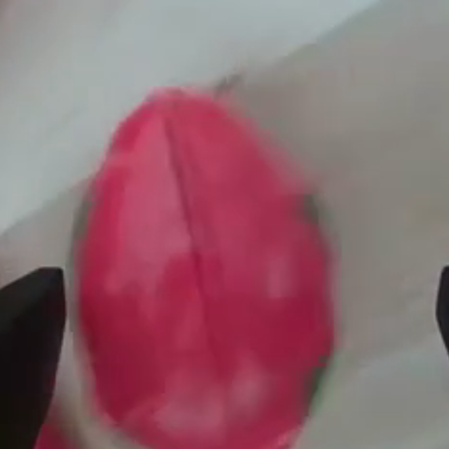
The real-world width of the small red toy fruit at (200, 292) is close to 1.9 inches.
